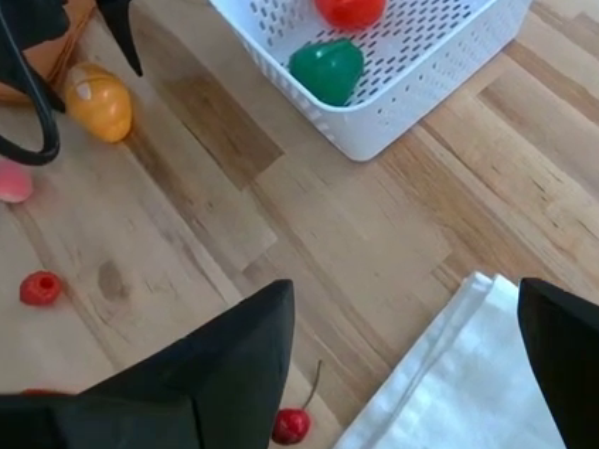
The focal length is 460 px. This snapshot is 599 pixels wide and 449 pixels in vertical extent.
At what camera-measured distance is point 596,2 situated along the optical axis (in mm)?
328

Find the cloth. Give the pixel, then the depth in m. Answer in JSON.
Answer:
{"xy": [458, 387], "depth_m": 0.258}

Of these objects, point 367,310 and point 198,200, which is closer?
point 367,310

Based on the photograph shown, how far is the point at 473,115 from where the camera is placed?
1.059ft

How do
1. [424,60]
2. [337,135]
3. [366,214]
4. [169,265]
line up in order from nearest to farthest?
[424,60], [337,135], [366,214], [169,265]

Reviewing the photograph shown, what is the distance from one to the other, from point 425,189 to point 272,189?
0.362 feet

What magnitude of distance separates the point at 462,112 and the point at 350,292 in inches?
6.12

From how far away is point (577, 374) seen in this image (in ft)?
0.246

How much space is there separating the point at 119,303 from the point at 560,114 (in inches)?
13.41

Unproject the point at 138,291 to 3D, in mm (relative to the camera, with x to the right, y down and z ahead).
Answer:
(-111, 46, 342)

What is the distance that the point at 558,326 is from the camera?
0.080 m

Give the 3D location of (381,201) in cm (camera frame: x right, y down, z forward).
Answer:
(5.8, -1.6, 31.9)

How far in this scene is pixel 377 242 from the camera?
31.0 centimetres

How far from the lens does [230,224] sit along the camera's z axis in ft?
1.120

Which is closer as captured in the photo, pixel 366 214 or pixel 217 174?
pixel 366 214

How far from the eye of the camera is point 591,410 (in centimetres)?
7.1

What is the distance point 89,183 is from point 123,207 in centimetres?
3.8

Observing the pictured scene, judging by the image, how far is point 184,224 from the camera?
35.0 centimetres
